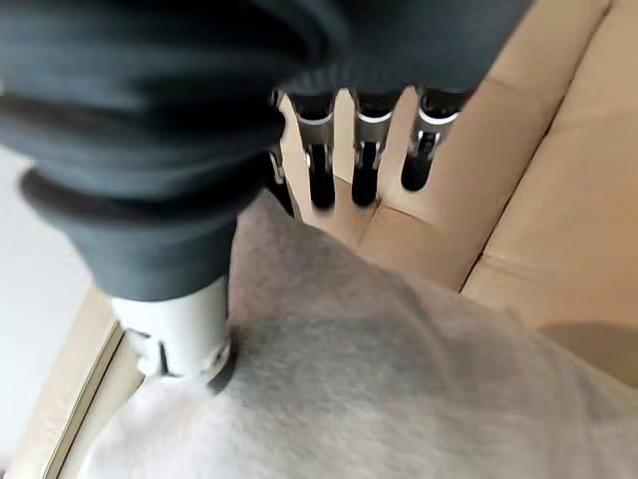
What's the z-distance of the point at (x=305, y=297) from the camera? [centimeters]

12.4

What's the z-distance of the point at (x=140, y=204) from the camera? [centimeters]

5.3

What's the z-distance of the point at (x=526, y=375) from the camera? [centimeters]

13.6

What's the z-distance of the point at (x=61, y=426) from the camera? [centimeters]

42.2

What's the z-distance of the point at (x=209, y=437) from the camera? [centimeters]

11.2

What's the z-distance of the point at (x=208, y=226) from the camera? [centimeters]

6.2

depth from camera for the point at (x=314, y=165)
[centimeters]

16.5

